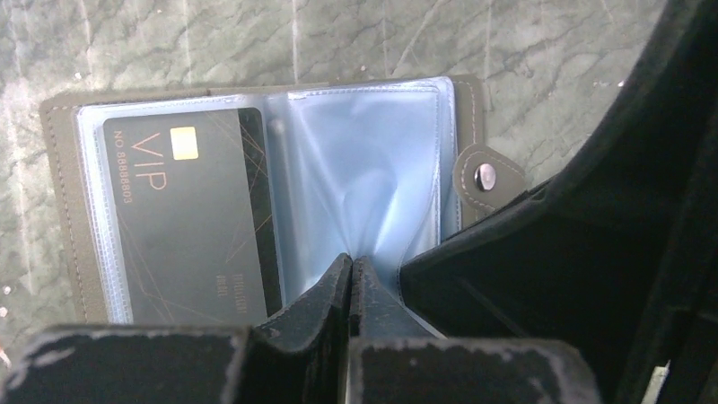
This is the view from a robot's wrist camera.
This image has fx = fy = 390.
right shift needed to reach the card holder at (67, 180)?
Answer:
Nope.
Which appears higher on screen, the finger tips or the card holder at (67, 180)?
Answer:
The card holder at (67, 180).
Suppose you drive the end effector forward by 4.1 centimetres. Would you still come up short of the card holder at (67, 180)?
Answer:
Nope.
